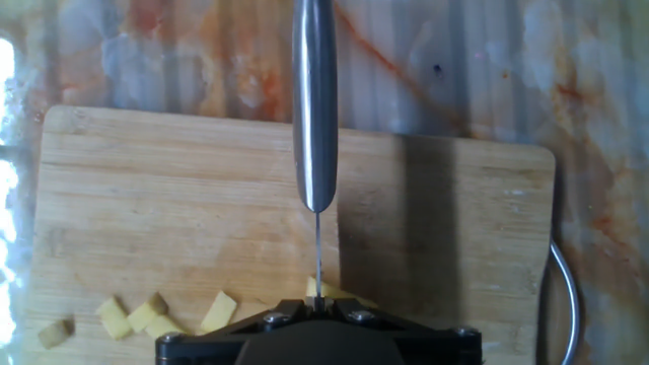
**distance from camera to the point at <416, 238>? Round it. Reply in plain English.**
Looks like 0.30 metres.

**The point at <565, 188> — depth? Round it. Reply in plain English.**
Approximately 0.32 metres.

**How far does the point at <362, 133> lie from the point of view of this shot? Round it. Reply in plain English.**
It's about 0.30 metres away.

